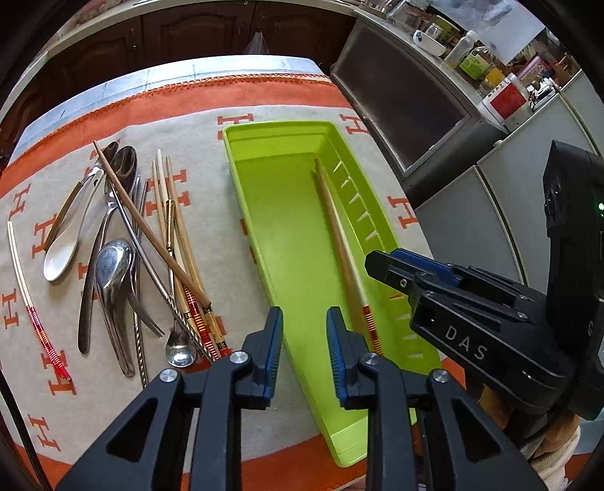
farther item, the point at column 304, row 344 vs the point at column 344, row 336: point at column 304, row 344
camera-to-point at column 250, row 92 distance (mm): 270
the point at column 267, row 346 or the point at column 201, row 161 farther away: point at column 201, row 161
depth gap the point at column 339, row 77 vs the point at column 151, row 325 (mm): 565
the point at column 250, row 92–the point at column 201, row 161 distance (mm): 152
